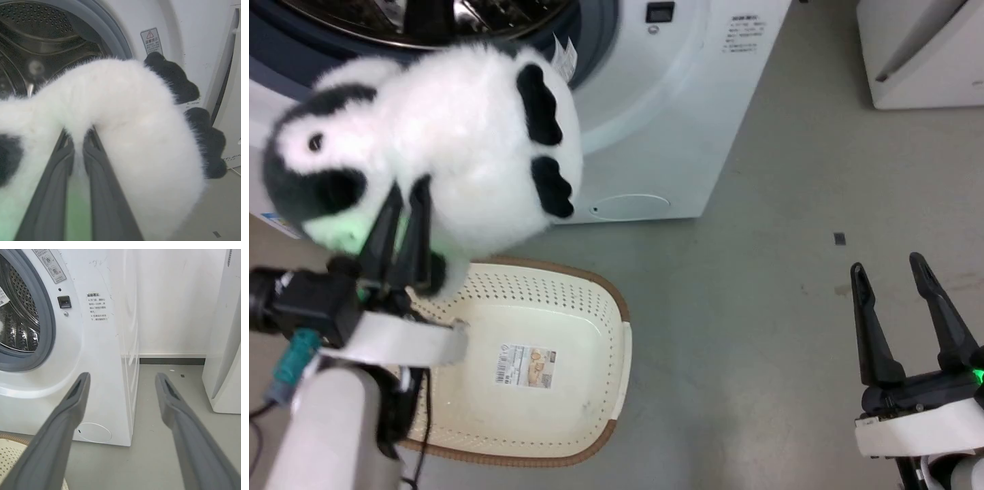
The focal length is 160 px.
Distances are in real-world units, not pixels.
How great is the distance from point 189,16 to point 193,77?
9.4 centimetres

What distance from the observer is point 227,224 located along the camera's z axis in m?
0.648

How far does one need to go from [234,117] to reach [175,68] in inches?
25.29

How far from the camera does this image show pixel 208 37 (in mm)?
276

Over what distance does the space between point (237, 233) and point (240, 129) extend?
1.206 feet

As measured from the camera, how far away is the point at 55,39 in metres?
0.548

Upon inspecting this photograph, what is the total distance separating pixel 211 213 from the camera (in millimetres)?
683

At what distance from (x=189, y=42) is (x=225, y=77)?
415 mm

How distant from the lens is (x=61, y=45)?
566 mm

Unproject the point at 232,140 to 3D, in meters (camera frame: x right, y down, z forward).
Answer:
(0.439, 0.077, 0.749)

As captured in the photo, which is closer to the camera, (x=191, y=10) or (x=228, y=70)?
(x=191, y=10)

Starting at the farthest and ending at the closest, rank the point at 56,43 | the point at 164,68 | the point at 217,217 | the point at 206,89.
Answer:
the point at 217,217
the point at 56,43
the point at 206,89
the point at 164,68

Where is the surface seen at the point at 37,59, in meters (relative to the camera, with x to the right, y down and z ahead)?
(-0.308, -0.234, 0.561)

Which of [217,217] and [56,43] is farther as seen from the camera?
[217,217]

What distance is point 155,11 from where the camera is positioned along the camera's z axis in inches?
9.35

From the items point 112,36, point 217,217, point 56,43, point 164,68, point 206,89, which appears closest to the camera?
point 164,68

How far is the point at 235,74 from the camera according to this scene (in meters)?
0.579

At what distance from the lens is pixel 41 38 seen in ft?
1.742

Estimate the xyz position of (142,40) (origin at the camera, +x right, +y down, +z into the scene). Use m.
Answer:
(0.032, -0.119, 0.251)

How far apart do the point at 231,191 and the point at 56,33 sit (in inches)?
37.43

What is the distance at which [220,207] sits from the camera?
2.324ft

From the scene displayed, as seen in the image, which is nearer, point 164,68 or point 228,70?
point 164,68

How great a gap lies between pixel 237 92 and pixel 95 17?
582mm
